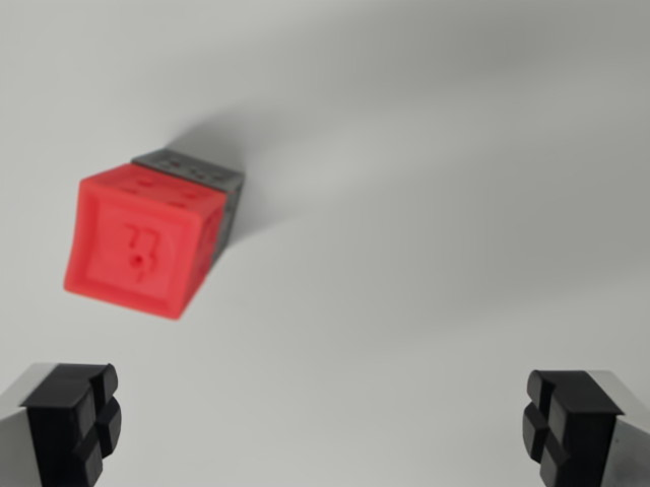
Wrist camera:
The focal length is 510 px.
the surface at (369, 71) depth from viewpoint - 310 mm.
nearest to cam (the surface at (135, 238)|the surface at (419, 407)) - The surface at (135, 238).
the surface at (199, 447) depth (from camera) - 385 mm.
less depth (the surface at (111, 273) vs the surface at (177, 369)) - The surface at (111, 273).
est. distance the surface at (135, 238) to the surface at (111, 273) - 21 mm.
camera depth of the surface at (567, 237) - 338 mm.
